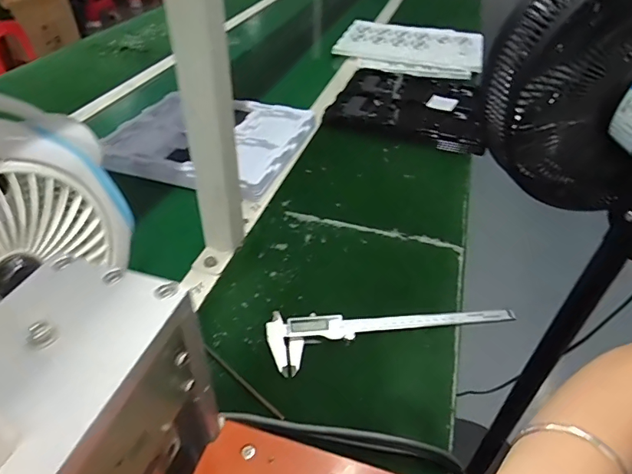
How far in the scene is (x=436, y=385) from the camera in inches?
18.01

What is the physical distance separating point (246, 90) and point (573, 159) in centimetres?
246.6

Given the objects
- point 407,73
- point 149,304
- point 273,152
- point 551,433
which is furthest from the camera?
point 407,73

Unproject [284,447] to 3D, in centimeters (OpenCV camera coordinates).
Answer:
(-2.1, 13.9, 29.6)

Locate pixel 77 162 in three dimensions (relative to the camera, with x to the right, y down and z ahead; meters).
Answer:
(-0.213, -0.067, 0.399)

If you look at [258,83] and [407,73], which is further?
[258,83]

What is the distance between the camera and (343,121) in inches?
33.53

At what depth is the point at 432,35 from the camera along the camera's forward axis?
1258 mm

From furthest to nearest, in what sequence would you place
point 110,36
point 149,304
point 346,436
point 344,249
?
point 110,36, point 344,249, point 346,436, point 149,304

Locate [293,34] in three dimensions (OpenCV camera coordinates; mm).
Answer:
(-119, -1063, 2347)

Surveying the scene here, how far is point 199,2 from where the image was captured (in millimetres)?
399

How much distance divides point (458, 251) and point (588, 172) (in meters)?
0.198

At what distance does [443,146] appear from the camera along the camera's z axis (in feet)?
2.717

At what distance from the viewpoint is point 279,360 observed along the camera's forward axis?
0.468 m

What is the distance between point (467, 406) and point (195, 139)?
0.716 metres

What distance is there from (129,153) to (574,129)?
25.94 inches

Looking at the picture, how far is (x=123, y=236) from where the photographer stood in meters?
0.458

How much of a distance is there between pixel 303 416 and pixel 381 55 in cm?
98.3

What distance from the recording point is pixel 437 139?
831mm

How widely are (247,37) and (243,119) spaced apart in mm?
1923

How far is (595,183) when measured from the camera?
59.4cm

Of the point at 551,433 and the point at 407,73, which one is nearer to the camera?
the point at 551,433

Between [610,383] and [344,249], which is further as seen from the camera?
[344,249]
